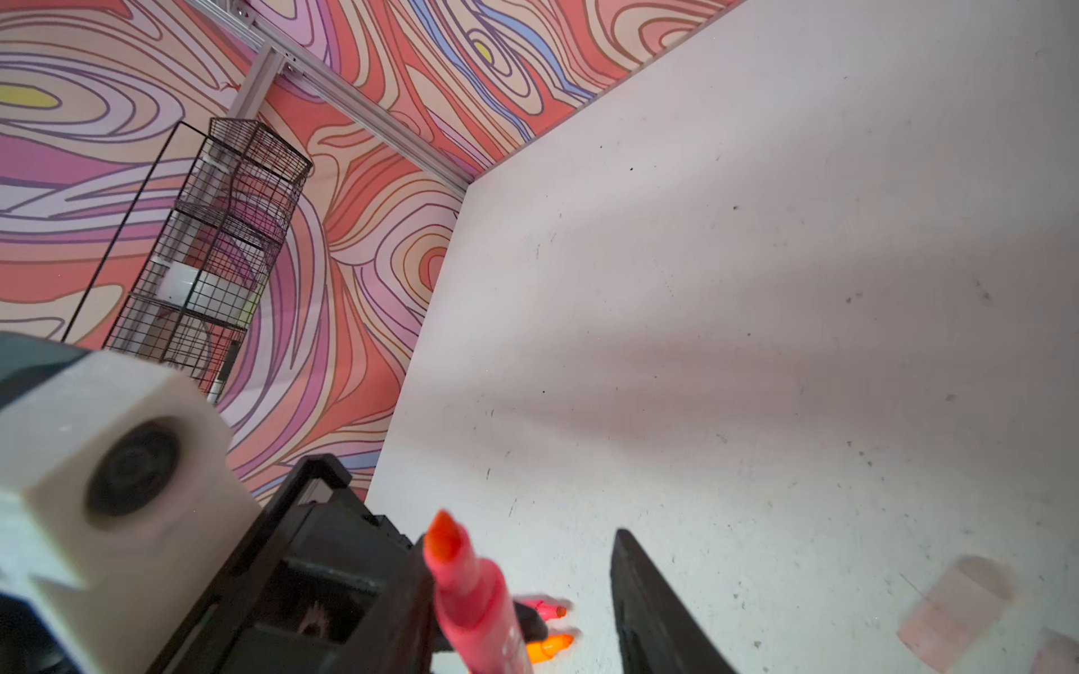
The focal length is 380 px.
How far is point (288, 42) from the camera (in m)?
0.623
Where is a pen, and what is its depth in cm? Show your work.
Pixel: (467, 588)
Edges: (434, 608), (506, 585)
Apparent size = √((506 − 434)² + (608 − 585)²) = 76 px
Physical size ≈ 1.5 cm
Distance from the camera = focal length × physical size ÷ apparent size = 380 × 1.5 ÷ 76 = 7.5 cm
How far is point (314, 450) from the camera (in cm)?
66.5
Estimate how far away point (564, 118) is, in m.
0.593
